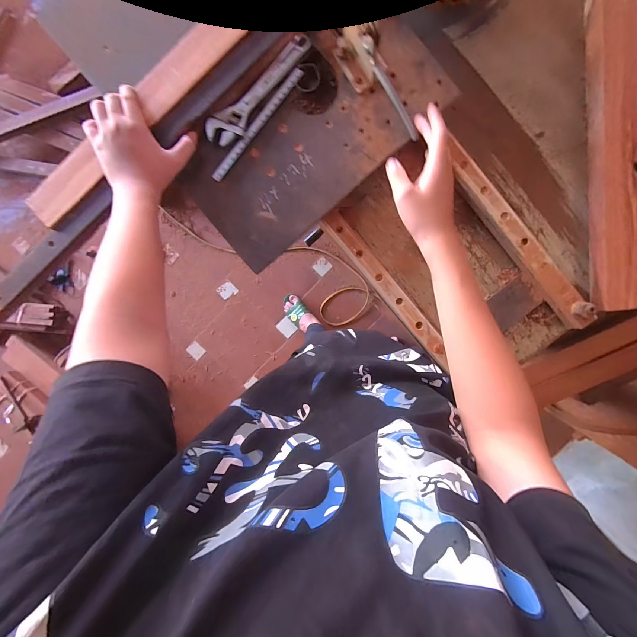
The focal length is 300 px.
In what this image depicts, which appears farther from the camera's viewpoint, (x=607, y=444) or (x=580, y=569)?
(x=607, y=444)

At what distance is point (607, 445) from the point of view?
2.968 ft

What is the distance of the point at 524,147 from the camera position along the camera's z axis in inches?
19.24

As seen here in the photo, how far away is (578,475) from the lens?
3.822ft

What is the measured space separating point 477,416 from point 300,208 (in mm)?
363

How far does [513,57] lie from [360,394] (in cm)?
58.7

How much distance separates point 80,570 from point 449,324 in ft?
1.209

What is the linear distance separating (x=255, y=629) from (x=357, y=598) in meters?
0.054

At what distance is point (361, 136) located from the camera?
1.446ft

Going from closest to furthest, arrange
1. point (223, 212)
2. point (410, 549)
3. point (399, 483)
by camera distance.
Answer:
point (410, 549) < point (399, 483) < point (223, 212)

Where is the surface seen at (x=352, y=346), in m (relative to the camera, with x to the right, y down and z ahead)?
(0.044, 0.036, 0.385)

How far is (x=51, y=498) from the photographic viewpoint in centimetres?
16.9

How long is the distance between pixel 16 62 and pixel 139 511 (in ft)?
6.941

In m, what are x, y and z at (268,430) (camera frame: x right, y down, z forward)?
(-0.045, 0.101, 0.269)

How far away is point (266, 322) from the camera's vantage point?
1319mm

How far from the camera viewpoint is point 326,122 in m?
0.440

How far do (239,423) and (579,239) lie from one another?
0.585 meters

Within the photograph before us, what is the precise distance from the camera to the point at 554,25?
470mm

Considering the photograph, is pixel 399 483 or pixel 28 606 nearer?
pixel 28 606

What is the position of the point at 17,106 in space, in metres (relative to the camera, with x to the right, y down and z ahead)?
(-1.307, -0.919, 1.293)

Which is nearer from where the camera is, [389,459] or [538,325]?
[389,459]

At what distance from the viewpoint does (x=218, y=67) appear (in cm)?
42.7

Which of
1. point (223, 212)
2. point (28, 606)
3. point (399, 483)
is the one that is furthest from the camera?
point (223, 212)
